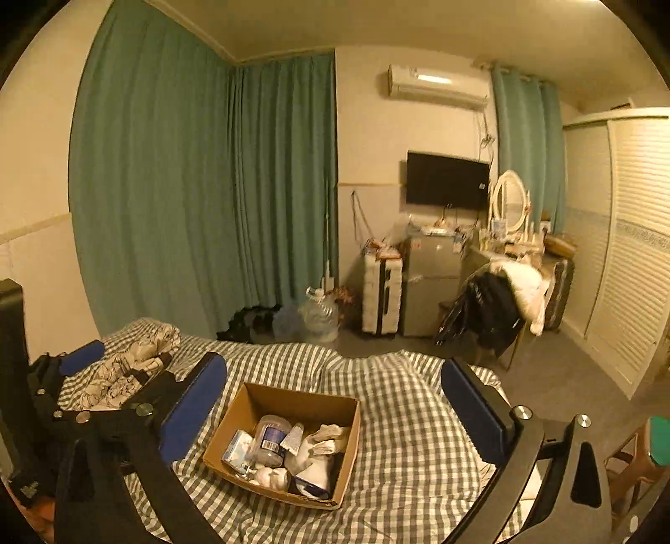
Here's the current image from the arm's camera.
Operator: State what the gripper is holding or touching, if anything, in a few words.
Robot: Nothing is visibly held
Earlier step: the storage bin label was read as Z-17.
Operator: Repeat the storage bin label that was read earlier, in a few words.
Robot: Z-17
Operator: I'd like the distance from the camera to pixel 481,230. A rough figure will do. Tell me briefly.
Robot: The camera is 1.8 m from pixel 481,230.
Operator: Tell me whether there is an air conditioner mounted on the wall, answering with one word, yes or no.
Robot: Yes
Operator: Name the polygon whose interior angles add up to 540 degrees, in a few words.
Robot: A pentagon
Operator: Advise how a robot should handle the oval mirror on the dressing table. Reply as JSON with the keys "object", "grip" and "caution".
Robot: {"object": "oval mirror", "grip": "hold gently by the frame or base", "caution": "keep it upright and avoid pressing on the glass"}
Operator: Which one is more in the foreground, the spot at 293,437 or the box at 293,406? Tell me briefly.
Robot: That would be the spot at 293,437.
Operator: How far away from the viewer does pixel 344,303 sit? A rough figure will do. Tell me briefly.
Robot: Looks like 2.0 m.
